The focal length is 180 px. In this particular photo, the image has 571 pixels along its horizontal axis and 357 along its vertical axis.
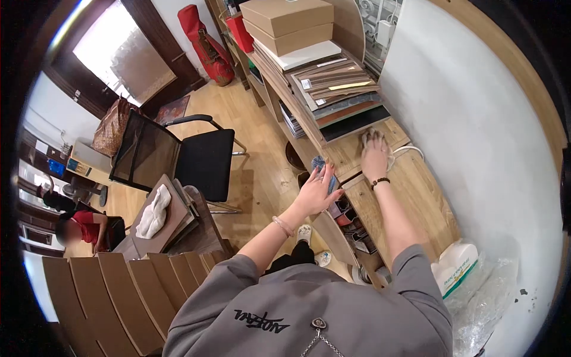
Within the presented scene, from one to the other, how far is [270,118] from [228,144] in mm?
708

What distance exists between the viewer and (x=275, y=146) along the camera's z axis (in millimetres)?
1577

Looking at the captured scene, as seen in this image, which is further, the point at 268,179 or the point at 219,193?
the point at 268,179

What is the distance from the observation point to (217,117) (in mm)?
1775

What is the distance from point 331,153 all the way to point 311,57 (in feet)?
1.011

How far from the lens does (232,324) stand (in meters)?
0.164

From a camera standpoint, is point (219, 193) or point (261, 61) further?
point (219, 193)

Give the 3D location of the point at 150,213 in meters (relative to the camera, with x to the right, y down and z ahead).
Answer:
(-0.568, 0.095, 0.545)

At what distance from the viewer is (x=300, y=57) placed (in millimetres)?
444

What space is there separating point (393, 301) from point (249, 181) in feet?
4.749

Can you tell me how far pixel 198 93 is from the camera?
1.918m

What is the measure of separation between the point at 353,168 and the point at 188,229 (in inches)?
25.31

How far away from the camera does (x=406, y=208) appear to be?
0.469 metres

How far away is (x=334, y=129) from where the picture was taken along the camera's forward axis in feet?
1.548

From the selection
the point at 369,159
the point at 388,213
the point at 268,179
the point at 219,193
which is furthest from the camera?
the point at 268,179

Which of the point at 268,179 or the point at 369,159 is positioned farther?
the point at 268,179

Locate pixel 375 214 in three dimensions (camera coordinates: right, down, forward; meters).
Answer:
(0.221, 0.072, 0.472)

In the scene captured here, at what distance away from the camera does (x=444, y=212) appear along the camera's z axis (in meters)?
0.454

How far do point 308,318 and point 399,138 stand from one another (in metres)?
0.570

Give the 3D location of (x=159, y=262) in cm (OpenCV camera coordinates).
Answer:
(-31.8, 17.1, 31.1)

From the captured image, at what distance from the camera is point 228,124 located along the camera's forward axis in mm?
1744

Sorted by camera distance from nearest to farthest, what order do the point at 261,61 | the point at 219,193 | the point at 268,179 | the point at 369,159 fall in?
the point at 369,159, the point at 261,61, the point at 219,193, the point at 268,179

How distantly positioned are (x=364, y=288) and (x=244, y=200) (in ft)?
4.517
